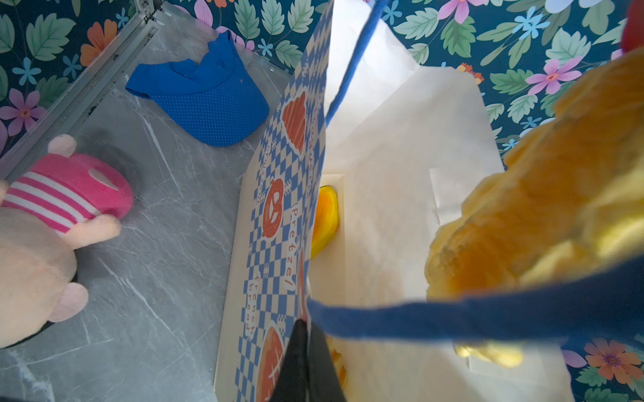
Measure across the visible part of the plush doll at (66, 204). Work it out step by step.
Physical size ≈ 17.5 cm
Opposite edges: (66, 135), (66, 319)
Apparent size = 319 − 135 = 184 px
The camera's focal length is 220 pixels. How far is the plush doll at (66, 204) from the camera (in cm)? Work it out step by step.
Distance from the camera = focal length × physical size / apparent size = 220 × 17.5 / 184 = 20.9 cm
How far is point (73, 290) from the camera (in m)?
0.214
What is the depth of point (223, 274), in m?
0.319
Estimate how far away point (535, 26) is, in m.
0.362
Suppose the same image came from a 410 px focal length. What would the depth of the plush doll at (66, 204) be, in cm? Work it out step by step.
Distance from the camera = focal length × physical size / apparent size = 410 × 17.5 / 184 = 39.0 cm
